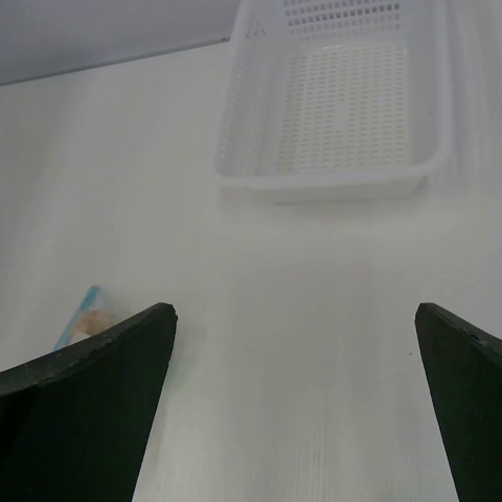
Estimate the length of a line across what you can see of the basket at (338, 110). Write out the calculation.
Real size ≈ 26.2 cm
Edge pixels: (224, 100), (451, 100)
Size in the image = 451 - 224 = 227 px
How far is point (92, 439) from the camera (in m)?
0.090
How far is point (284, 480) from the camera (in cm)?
40.2
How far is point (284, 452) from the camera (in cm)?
41.3
